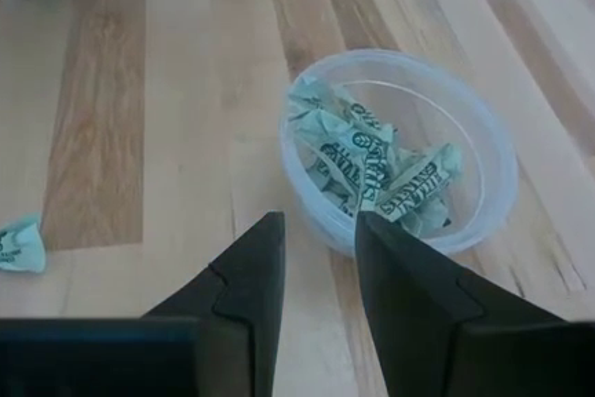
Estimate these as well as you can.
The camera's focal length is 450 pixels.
Query: would 8.6 centimetres of forward travel leave the gripper short of the small wrapper at <8, 250>
Yes or no?
Result: no
Query: Which way is the small wrapper at <8, 250> from the gripper, left or right?
Result: left
Query: To aim the TCP right at the small wrapper at <8, 250>, is that up or down in the image?
Result: down
